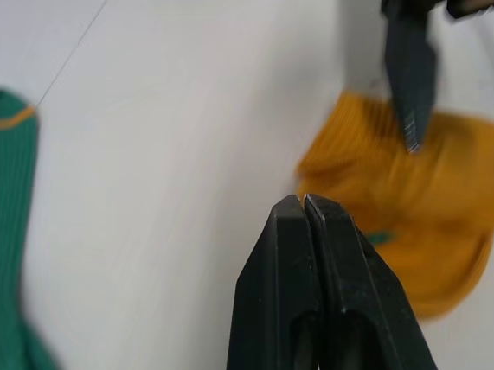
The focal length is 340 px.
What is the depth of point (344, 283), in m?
0.060
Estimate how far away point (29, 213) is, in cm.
21.6
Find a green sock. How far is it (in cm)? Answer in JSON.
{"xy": [22, 359], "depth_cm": 16.2}
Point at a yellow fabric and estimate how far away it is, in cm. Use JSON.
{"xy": [443, 233], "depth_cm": 14.3}
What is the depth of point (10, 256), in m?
0.195
